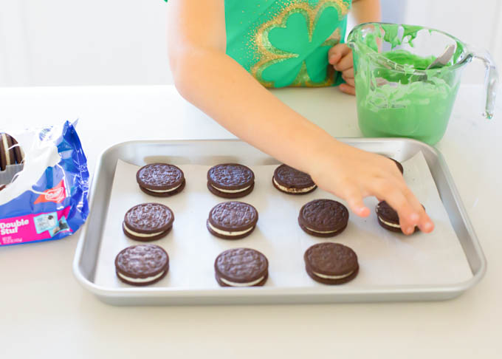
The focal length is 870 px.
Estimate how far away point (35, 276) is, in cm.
73.1
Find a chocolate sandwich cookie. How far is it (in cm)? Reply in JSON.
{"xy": [142, 264], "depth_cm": 72.1}
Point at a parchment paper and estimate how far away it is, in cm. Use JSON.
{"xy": [286, 236], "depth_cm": 77.7}
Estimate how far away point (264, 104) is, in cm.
75.1
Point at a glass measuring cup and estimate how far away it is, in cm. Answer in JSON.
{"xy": [410, 79], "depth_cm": 82.9}
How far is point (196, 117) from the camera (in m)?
0.947
